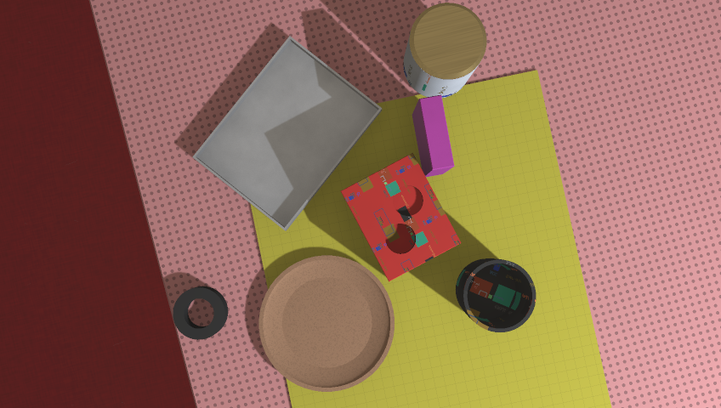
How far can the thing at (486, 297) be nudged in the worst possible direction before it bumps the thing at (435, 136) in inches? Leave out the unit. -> 3.9
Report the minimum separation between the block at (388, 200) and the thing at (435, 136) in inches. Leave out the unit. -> 0.2
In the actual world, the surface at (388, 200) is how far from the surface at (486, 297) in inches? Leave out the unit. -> 6.4
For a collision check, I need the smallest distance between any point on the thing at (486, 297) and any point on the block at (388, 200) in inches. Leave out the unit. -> 1.1
